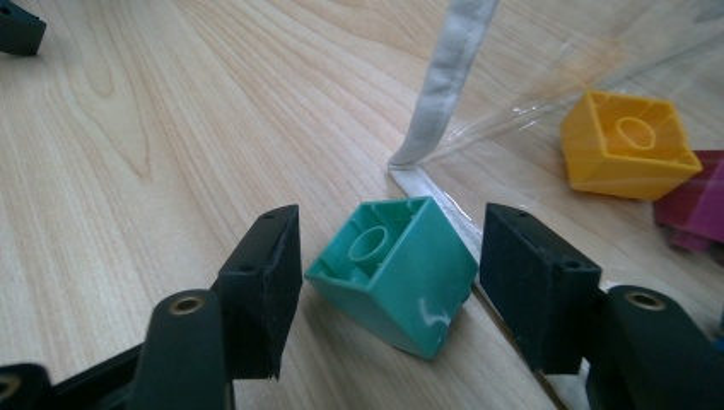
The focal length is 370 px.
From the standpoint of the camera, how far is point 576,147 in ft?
0.443

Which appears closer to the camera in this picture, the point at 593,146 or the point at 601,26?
the point at 593,146

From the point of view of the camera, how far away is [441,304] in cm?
9.8

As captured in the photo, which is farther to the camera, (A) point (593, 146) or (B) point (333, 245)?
(A) point (593, 146)

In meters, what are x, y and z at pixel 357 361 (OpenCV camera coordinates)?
(-0.001, 0.044, 0.105)

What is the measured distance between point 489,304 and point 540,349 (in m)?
0.046

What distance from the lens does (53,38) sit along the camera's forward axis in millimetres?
171

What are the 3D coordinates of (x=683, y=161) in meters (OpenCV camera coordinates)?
(0.107, -0.014, 0.122)

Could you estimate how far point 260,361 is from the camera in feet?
0.223

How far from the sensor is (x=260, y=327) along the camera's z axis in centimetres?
6.7

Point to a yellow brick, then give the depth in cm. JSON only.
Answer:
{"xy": [627, 146], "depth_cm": 12.2}

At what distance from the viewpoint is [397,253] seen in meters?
0.090

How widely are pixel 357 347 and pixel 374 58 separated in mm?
129

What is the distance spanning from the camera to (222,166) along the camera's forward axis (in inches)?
5.43

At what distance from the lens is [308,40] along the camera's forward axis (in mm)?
179

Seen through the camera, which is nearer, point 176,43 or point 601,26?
point 176,43

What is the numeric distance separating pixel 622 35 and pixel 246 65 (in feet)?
0.635

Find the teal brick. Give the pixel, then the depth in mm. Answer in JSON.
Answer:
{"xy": [395, 274], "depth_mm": 90}

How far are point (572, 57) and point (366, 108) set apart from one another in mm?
110
